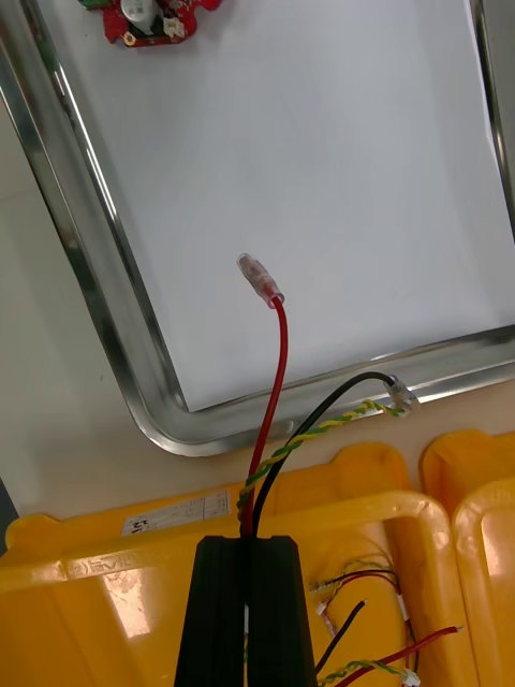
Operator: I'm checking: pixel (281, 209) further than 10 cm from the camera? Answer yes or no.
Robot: yes
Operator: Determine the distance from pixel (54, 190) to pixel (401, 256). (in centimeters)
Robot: 19.3 cm
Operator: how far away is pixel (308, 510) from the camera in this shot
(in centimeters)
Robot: 22.1 cm
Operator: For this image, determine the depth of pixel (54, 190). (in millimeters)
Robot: 217 mm
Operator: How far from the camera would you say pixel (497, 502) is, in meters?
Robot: 0.216 m
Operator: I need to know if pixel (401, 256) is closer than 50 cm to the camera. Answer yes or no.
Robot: yes
